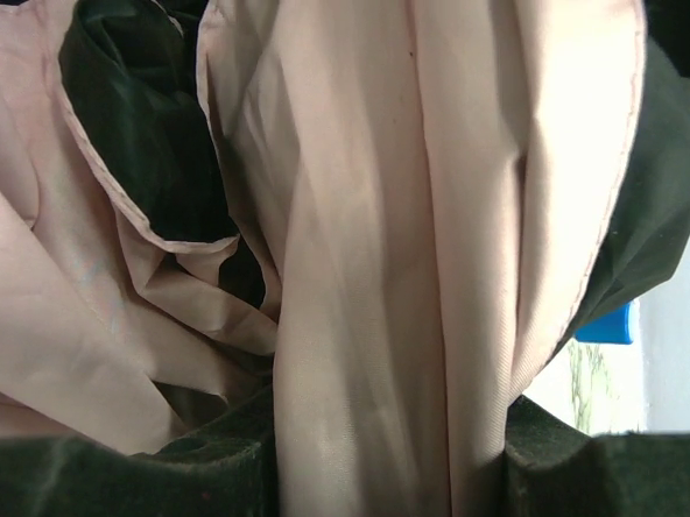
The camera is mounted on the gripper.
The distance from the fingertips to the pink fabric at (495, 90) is 3.9 inches.
